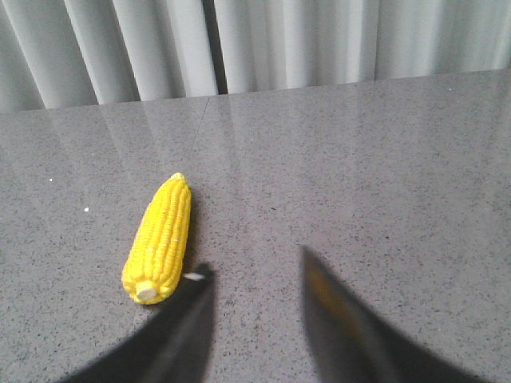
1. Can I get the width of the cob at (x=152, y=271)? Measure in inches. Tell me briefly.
The real width of the cob at (x=152, y=271) is roughly 1.9 in.
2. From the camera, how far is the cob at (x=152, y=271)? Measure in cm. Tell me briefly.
From the lens, the cob at (x=152, y=271) is about 33.1 cm away.
